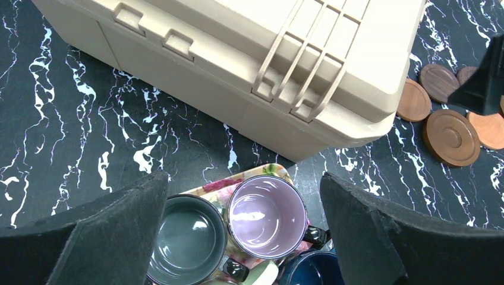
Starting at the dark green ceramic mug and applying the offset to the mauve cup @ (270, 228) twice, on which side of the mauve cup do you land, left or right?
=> right
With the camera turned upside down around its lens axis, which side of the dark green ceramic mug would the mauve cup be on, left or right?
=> left
